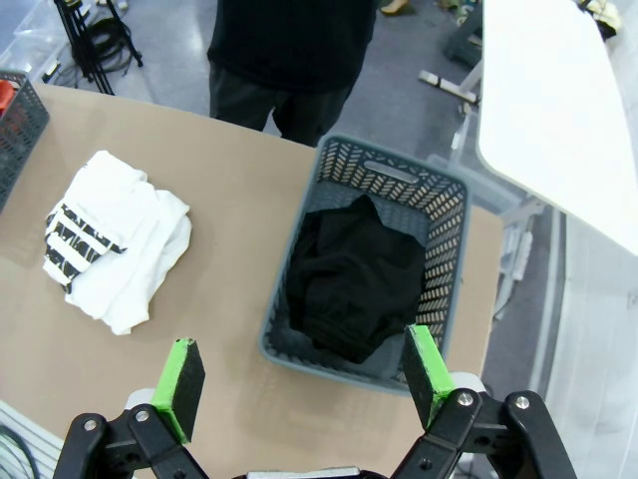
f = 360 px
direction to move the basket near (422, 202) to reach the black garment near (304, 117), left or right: left
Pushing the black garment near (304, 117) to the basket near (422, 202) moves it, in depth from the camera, closer
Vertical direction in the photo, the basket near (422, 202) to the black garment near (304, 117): up.
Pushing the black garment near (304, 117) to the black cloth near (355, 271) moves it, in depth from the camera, closer
